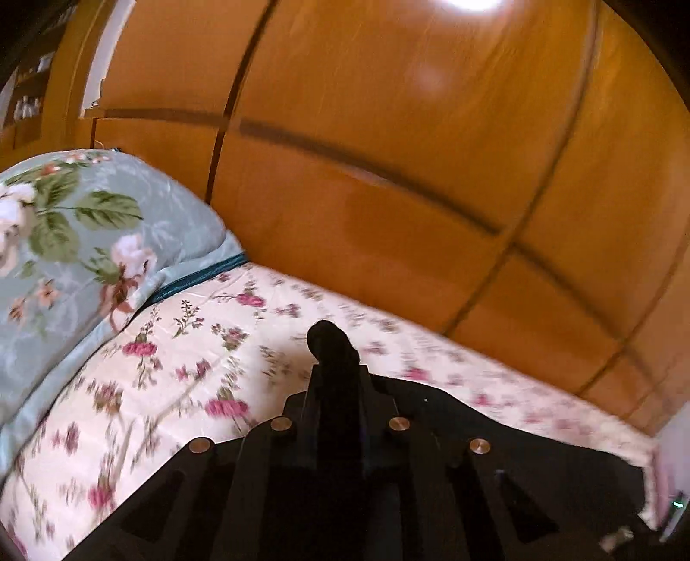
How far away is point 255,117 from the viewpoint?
0.255 m

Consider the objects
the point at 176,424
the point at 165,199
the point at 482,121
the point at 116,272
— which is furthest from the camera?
the point at 165,199

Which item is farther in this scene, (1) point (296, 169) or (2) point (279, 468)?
(1) point (296, 169)

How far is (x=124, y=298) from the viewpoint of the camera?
7.25 inches

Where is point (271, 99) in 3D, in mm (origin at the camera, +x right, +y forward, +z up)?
(-81, 240, 237)

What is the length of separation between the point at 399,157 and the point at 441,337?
9.14 inches

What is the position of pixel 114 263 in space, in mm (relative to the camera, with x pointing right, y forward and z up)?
(-204, 174, 33)

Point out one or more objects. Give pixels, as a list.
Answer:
- green pillow (86, 242)

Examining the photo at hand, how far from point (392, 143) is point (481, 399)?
30.4cm

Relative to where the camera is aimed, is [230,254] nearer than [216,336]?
No

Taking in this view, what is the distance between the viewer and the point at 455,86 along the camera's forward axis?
0.634ft

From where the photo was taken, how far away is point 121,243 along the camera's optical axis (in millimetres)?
183

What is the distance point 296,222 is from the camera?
1.049 feet

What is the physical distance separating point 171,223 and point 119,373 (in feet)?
0.578

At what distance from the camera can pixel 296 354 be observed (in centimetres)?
22.6

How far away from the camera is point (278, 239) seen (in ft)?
1.104

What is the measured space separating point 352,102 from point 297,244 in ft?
0.626

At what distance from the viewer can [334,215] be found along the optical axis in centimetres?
30.6
